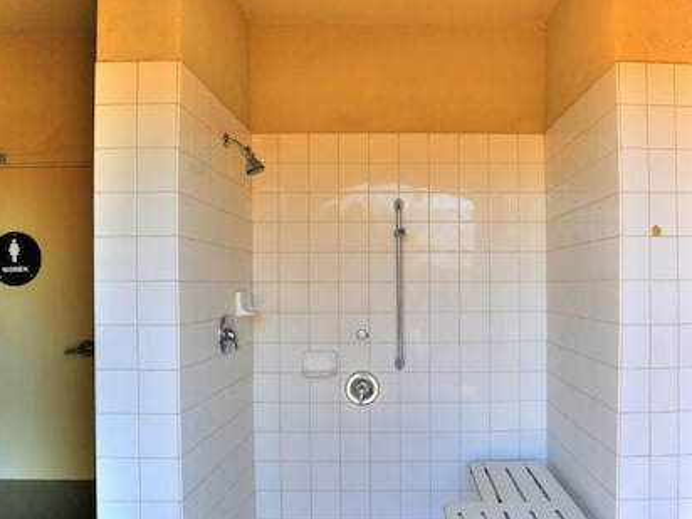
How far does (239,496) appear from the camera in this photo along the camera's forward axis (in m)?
2.31

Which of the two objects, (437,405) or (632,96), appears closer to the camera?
(632,96)

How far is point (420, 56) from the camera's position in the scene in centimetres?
256

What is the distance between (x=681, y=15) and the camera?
1.68 meters

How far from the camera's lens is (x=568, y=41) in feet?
7.10

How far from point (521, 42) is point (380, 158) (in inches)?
34.5

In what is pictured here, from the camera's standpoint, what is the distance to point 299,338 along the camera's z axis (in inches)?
100

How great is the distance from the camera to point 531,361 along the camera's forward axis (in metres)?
2.43

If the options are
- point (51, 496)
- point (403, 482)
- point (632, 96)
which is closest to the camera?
point (632, 96)

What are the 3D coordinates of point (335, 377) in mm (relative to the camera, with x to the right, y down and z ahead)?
(-46, 568, 2522)

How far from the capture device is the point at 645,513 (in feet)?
5.19

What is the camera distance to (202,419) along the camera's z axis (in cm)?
192

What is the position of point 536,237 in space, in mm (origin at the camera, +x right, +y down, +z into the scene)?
(923, -104, 2462)

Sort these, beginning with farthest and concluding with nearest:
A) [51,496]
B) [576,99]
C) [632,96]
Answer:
1. [51,496]
2. [576,99]
3. [632,96]

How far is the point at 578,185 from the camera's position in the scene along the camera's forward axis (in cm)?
203

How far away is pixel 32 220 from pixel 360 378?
195 centimetres

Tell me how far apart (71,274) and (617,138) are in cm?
272

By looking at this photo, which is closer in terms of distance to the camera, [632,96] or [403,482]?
[632,96]

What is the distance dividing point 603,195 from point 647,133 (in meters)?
0.24

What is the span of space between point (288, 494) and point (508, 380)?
1190mm

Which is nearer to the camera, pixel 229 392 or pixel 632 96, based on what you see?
pixel 632 96

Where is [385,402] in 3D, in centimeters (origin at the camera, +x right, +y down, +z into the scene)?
(19, 69, 249)

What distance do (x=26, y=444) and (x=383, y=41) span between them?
279cm
